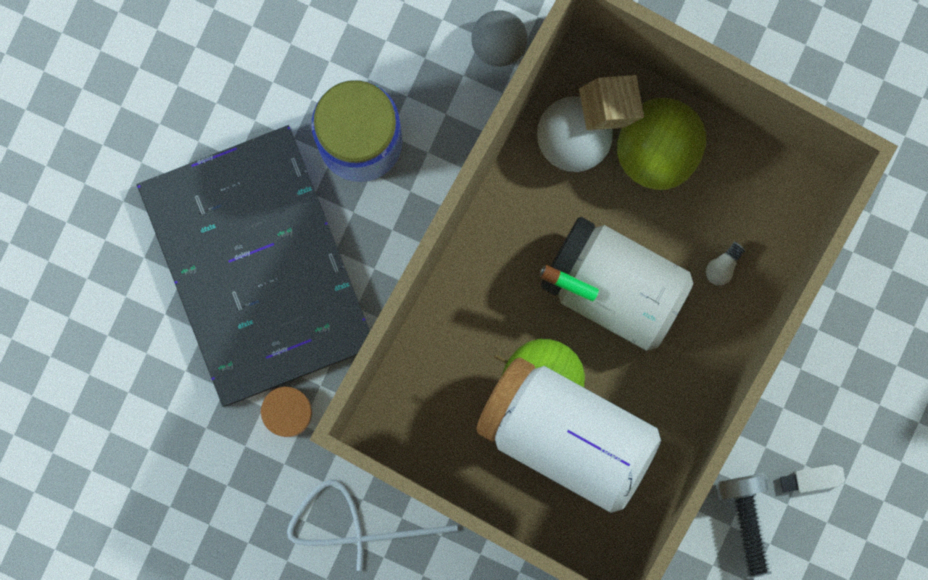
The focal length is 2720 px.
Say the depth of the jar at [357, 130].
1.96 meters
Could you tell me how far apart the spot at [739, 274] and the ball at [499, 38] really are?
0.26 meters
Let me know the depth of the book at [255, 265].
2.05 meters
